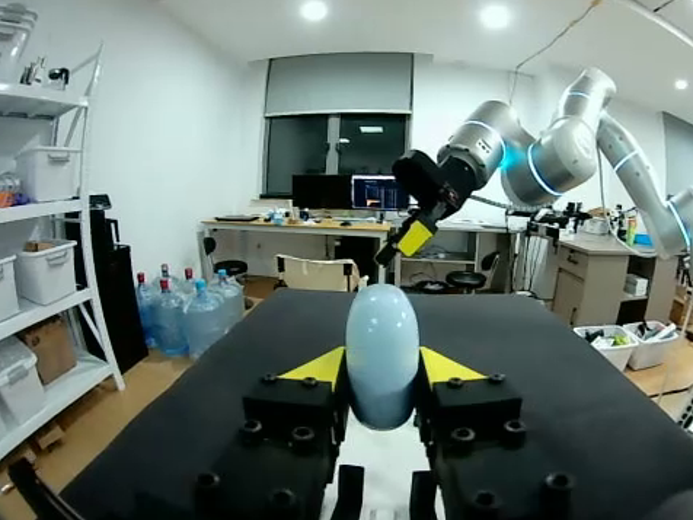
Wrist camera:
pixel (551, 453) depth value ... 0.2 m
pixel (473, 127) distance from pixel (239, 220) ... 2.4 m
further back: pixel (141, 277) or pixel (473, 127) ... pixel (141, 277)
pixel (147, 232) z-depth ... 1.9 m
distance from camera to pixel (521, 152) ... 0.4 m
